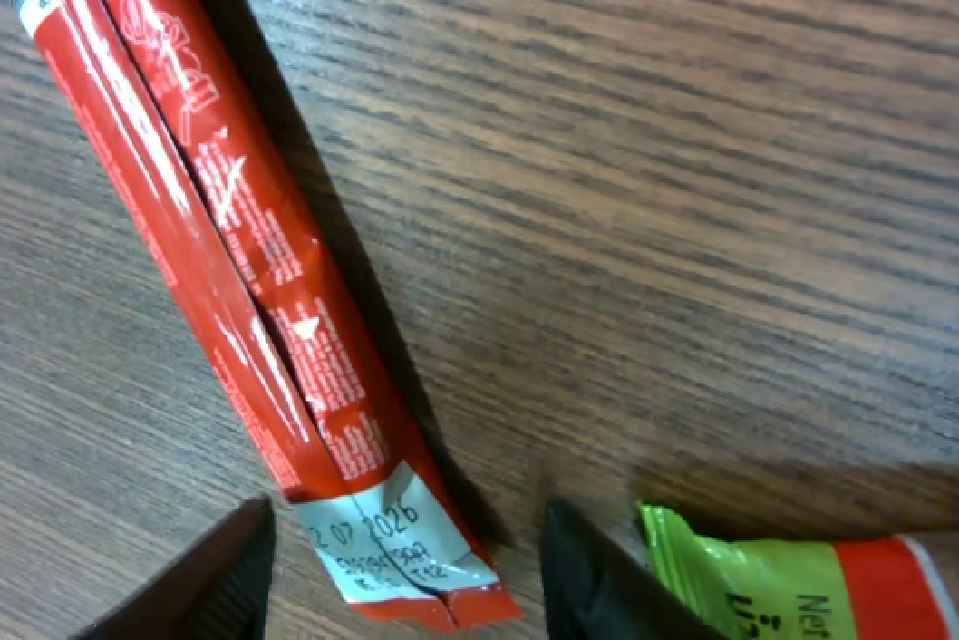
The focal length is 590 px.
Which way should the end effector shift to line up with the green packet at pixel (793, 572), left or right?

right

